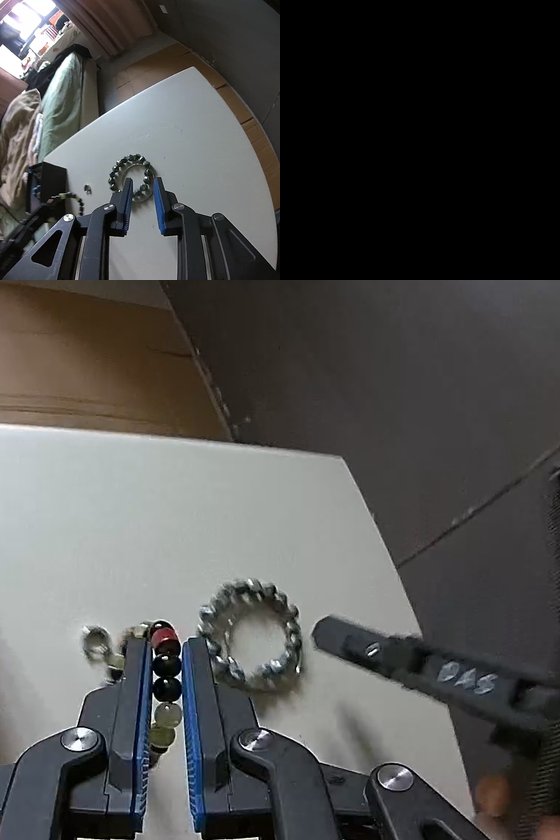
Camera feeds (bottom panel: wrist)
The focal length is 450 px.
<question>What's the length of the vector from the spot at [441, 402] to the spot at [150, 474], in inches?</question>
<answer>About 22.2 in, straight-line.</answer>
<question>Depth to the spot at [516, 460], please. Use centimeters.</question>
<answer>Close to 58.0 cm.</answer>
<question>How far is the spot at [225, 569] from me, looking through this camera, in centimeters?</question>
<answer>Depth: 25.4 cm.</answer>
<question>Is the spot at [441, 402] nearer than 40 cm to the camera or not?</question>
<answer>no</answer>
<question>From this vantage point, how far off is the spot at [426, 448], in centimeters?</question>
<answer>The depth is 68.6 cm.</answer>
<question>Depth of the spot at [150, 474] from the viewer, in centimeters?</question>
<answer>Roughly 25.2 cm.</answer>
